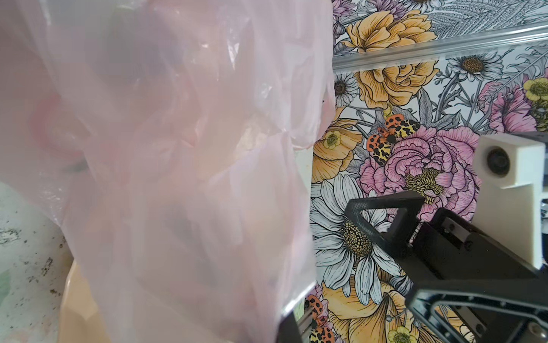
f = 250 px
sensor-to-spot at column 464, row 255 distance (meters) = 0.21
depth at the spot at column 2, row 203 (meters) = 0.18
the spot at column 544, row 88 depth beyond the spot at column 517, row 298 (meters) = 0.48
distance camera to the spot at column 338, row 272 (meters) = 0.80
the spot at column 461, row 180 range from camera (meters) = 0.68
